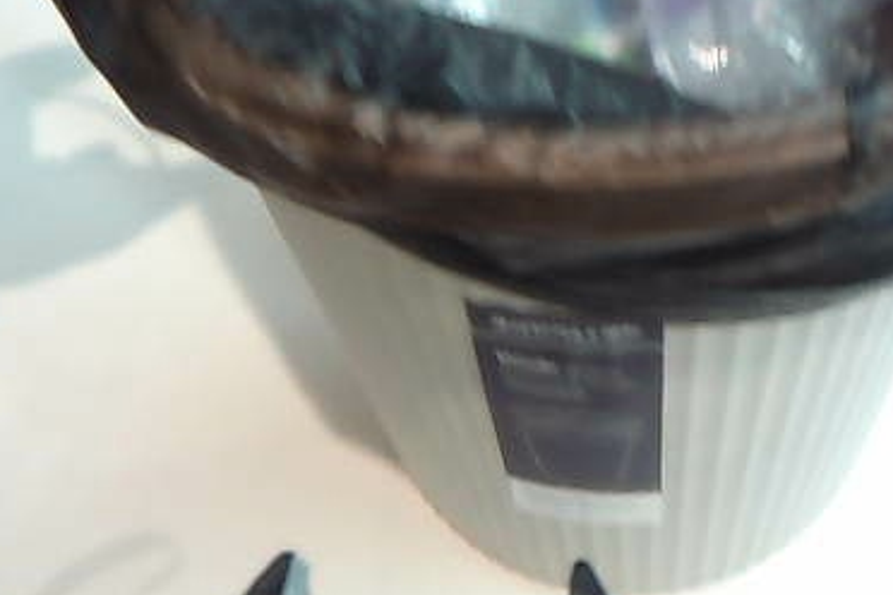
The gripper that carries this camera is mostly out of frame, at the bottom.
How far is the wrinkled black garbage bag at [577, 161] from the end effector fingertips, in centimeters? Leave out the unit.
8.5

